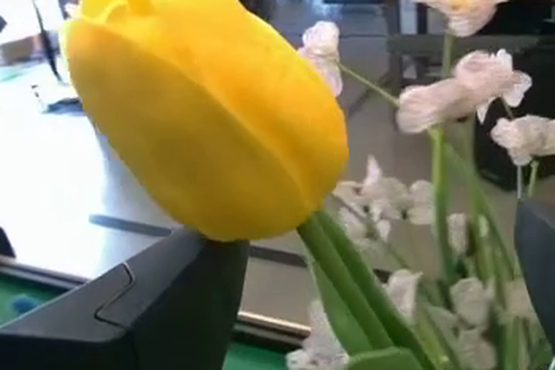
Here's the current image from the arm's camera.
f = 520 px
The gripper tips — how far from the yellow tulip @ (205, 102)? 2.0 in.
